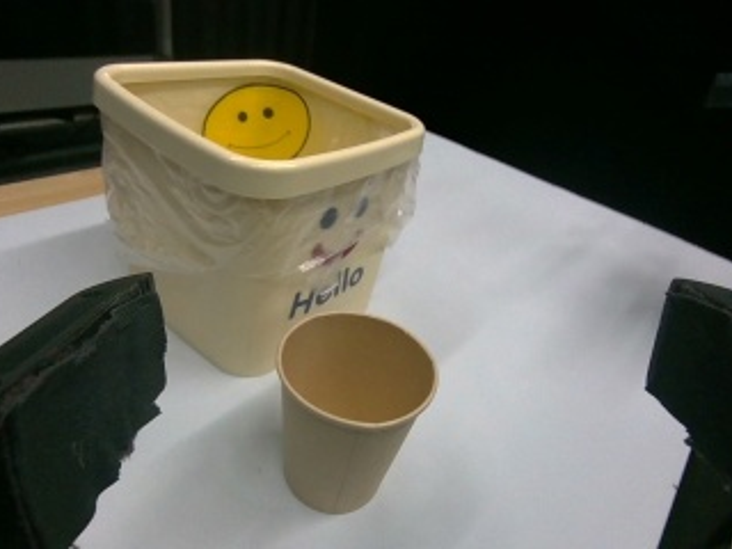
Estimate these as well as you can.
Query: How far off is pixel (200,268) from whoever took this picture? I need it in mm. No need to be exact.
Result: 275 millimetres.
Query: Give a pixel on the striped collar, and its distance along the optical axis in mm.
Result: Not in this picture.
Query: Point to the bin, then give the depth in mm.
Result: (257,211), 241 millimetres
